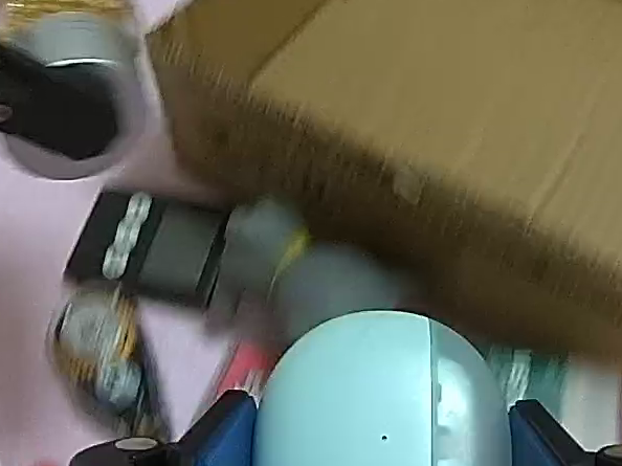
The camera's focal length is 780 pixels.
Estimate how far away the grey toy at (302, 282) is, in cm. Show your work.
Actual size ≈ 3.6 cm
Opposite edges: (278, 326), (325, 243)
Size in pixels = √((325 - 278)² + (326 - 243)²) = 95 px
Depth = focal length × actual size / size in pixels = 780 × 3.6 / 95 = 29.6 cm
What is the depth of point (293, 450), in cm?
12.2
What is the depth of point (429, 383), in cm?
12.5
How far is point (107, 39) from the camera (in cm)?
16.1
